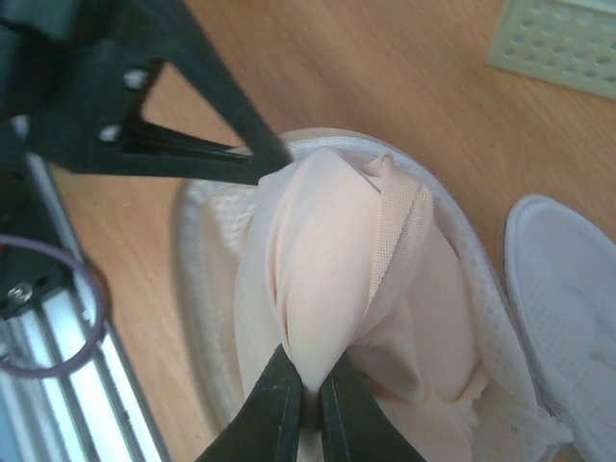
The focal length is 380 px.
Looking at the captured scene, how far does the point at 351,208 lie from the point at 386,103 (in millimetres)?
260

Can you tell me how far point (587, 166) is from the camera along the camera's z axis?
0.925ft

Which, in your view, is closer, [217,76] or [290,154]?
[217,76]

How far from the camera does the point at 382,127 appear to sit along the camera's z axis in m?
0.31

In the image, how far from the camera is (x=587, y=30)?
0.26m

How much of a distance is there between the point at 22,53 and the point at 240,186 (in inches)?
3.67

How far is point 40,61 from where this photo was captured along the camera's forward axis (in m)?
0.11

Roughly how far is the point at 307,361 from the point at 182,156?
10.0 centimetres

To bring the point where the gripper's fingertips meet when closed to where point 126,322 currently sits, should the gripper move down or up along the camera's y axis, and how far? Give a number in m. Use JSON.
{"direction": "down", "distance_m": 0.040}

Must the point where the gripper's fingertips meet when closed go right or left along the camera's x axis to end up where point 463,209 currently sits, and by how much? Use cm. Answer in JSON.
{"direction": "right", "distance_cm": 11.8}

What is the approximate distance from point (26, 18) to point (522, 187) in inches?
11.87

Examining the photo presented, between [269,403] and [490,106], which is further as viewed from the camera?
[490,106]

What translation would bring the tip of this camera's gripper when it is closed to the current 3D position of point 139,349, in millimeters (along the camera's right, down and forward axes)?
(-127, 58, 190)

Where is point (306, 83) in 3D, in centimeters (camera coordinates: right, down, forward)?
(0.1, -12.6, 32.9)

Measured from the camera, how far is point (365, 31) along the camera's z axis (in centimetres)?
33.6

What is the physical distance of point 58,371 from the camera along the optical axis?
28.3cm

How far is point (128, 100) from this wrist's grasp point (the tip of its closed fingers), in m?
0.10

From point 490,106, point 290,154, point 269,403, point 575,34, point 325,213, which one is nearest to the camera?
point 269,403

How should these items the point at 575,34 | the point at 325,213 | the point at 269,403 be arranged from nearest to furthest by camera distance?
1. the point at 269,403
2. the point at 325,213
3. the point at 575,34

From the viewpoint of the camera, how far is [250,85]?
13.16 inches

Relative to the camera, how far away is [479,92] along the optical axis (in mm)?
308

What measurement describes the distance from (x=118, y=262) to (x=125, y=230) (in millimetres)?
27

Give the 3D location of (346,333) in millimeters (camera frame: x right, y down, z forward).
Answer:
(8, 20, 73)

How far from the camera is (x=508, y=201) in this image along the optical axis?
0.28m

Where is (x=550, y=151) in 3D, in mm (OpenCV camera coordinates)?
(188, -59, 288)

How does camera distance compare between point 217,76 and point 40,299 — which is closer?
point 217,76

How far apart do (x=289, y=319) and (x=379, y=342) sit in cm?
2.6
